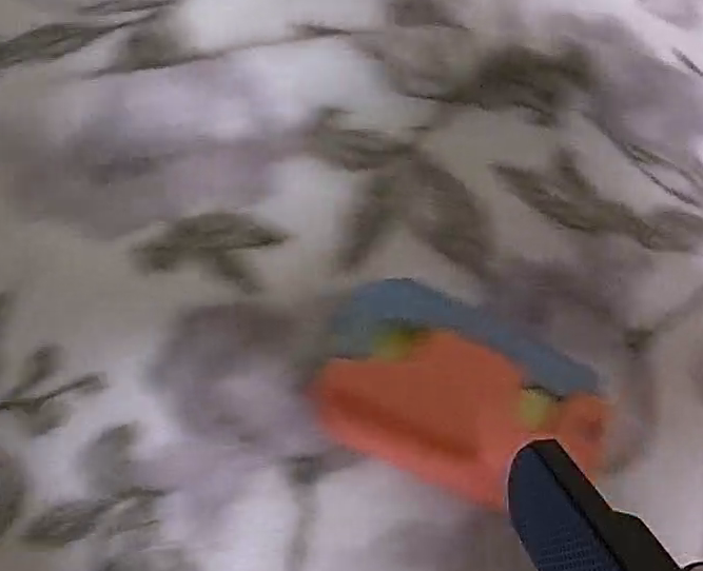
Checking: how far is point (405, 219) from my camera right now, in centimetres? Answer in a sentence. From the lens, point (405, 219) is about 17.2 cm away.
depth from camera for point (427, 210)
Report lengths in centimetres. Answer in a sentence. The distance from the camera to point (427, 210) is 17.4 cm.
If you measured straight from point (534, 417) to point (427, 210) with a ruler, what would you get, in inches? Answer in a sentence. The vector from point (534, 417) to point (427, 210) has a length of 2.5 in.
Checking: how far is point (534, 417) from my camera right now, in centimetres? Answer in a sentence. From the lens, point (534, 417) is about 14.2 cm away.
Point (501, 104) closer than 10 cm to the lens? No.
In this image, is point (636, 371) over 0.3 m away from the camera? No.
